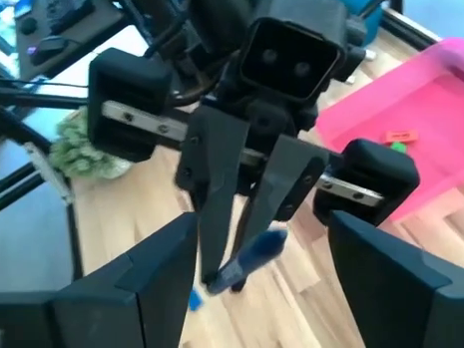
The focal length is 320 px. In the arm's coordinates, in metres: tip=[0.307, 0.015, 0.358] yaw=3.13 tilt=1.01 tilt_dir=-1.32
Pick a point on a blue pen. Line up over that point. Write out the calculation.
Blue pen: at (229, 274)
Where the gripper would land: (360, 341)
Error right in the picture ≈ -0.020 m
Error up in the picture ≈ -0.011 m, after correcting for the viewing angle (in raw pixels, the point is above the landing spot)
Picture right, in the arm's axes = (cos(yaw), sin(yaw)) = (cos(3.13), sin(3.13)) = (-1.000, 0.012)
Picture up, in the arm's axes = (-sin(yaw), cos(yaw)) = (-0.012, -1.000)
Move = error right · picture right + error up · picture up = -0.020 · (-1.000, 0.012) + (-0.011) · (-0.012, -1.000) = (0.020, 0.011) m
Goal = tip + move = (0.307, 0.015) + (0.020, 0.011) = (0.327, 0.026) m
Length of the move = √(0.020² + 0.011²) = 0.023 m
Lined up already (within 0.02 m)? 0.023 ≥ 0.02, so no
